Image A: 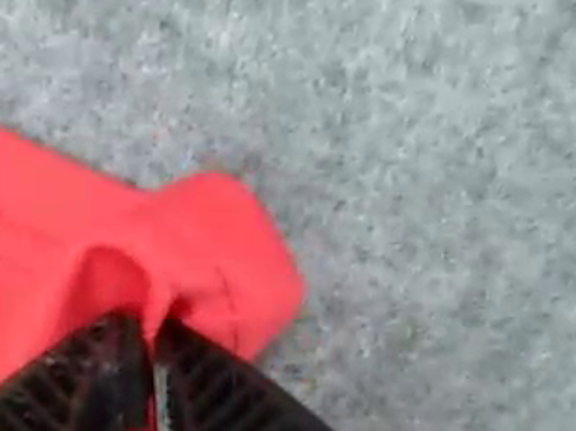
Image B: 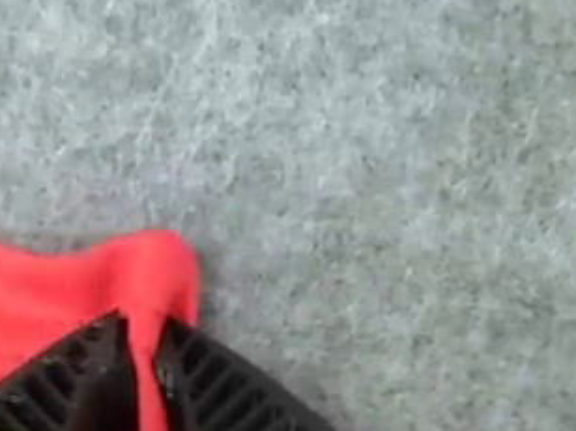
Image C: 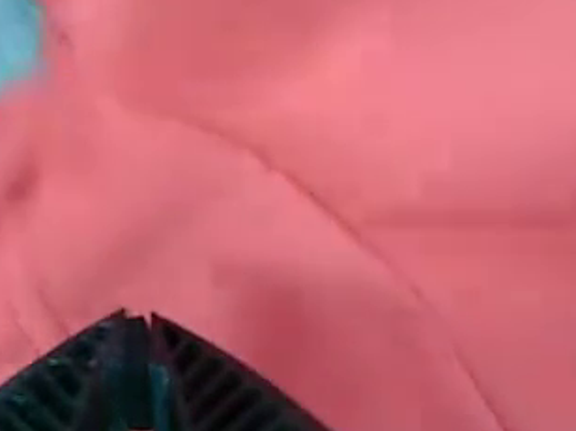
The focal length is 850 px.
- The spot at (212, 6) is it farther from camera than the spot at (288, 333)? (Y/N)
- N
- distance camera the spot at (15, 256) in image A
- 4.9 inches
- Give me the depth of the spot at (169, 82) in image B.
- 4.8 inches
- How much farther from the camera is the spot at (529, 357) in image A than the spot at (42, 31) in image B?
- 1.3 inches
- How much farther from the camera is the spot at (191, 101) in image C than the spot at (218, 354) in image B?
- 0.9 inches
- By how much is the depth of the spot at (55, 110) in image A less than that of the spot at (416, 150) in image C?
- 0.8 inches
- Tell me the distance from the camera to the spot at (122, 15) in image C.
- 5.2 inches
